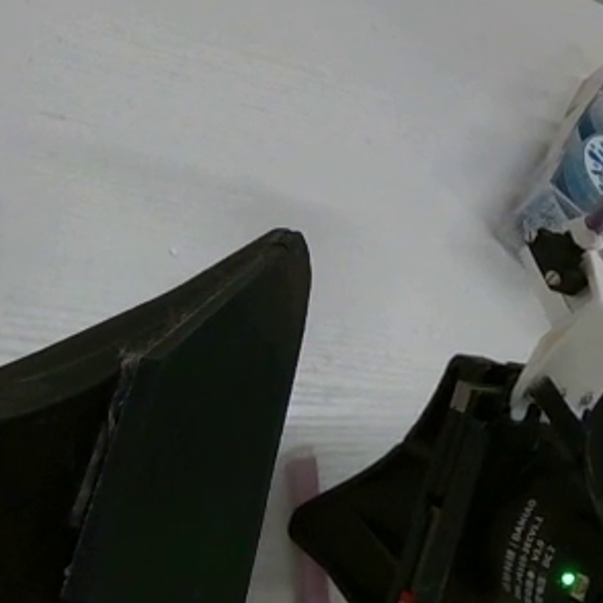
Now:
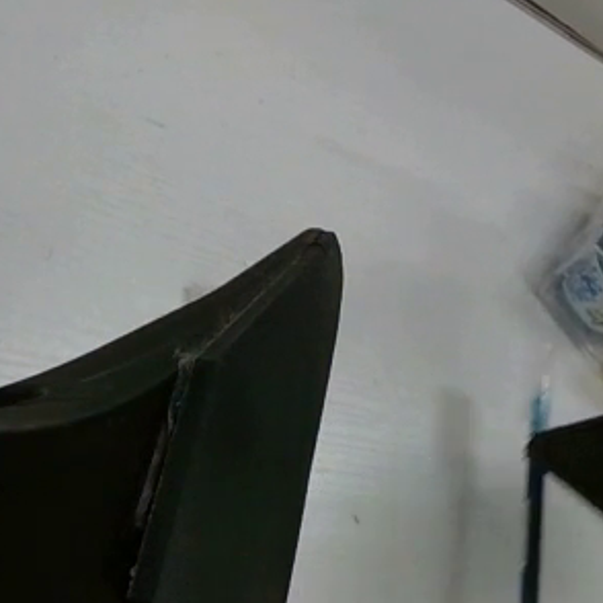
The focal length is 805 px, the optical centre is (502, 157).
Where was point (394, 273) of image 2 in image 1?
[339, 237]
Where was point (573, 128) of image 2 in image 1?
[526, 54]
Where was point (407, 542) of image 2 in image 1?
hidden
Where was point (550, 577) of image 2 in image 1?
hidden
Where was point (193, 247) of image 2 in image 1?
[112, 242]
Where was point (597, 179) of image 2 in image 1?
[556, 105]
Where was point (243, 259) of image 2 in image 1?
[168, 247]
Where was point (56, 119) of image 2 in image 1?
out of view
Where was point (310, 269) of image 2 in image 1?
on the gripper
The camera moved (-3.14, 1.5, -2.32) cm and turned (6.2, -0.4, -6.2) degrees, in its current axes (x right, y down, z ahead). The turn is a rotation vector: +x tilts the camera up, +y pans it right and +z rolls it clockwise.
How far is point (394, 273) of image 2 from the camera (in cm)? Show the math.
Match in image 1: (339, 237)
Lens distortion: small
Without the rotation = (339, 237) rotated by (-6.2, 0.4, 6.2) degrees = (330, 308)
Shift in x = 330 - 394 = -64 px
Pixels from centre = 330 - 502 = -172 px
Depth = (focal length * move right - pixels from centre * move ahead) / shift = (805 * (-3.14) - (-172) * (-2.32)) / (-64) = (-2527.7 - 399.04) / (-64) = -2926.74 / (-64) = 45.7 cm
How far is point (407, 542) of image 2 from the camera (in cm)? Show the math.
Match in image 1: hidden, so can't triangulate
Depth: about 36.8 cm
